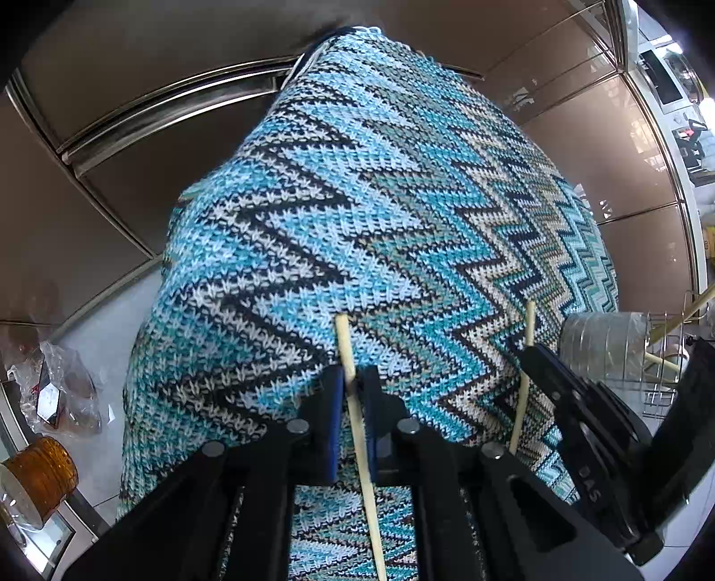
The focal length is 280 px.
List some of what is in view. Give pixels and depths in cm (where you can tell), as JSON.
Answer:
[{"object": "pale wooden chopstick", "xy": [358, 416]}, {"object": "knitted zigzag cloth", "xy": [380, 215], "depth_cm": 14.0}, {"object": "wire rack", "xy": [662, 353]}]

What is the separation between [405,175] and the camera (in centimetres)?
15.0

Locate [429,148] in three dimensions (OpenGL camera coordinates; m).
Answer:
(0.051, 0.104, -0.161)

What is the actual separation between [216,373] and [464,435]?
0.15m

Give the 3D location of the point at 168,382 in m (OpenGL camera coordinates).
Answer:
(-0.078, -0.034, -0.092)

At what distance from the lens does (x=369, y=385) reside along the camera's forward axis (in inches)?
4.26

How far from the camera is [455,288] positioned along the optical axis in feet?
0.51

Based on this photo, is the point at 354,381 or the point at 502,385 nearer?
the point at 354,381

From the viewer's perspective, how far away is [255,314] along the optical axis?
4.31 inches

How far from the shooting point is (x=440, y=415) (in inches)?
5.67

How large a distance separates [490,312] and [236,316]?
0.498ft

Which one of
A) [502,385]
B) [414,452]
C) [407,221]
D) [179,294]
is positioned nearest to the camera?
[414,452]

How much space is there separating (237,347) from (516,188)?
246 mm

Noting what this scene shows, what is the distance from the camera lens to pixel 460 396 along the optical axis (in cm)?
15.2

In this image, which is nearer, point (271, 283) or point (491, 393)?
point (271, 283)

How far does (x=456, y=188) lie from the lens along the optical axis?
0.17 metres

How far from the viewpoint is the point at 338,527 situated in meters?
0.11

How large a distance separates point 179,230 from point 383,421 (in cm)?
12.7
